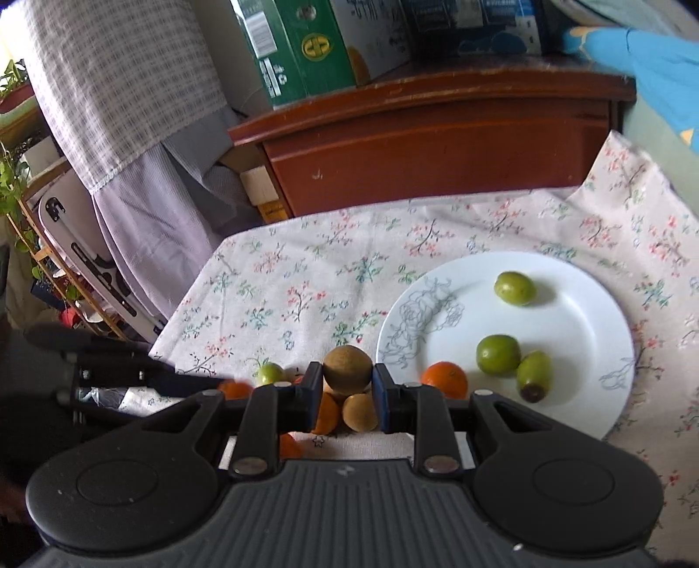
For my depth test, please say which of the orange near 444,379 and the green carton near 302,48 is the farther object. Answer in a sentence. Answer: The more distant is the green carton.
For my depth test, please say which of the white plate near 581,332 and the flowered tablecloth near 306,284 is the farther object. Answer in a sentence. Answer: The more distant is the flowered tablecloth.
For my depth test, please say which of the round brown fruit near 347,369 and the reddish wooden cabinet near 437,149 is the farther object. Answer in a sentence. Answer: The more distant is the reddish wooden cabinet.
For my depth test, please say which of the point at 305,390 and the point at 142,394 is the farther object. Answer in a sentence. Answer: The more distant is the point at 142,394.
For my depth test, please say which of the point at 196,126 and the point at 417,269 is the farther object. Answer in a sentence. Answer: The more distant is the point at 196,126.
For my depth test, please say which of the point at 360,53 and the point at 337,490 is the farther object. Answer in a sentence. Answer: The more distant is the point at 360,53.
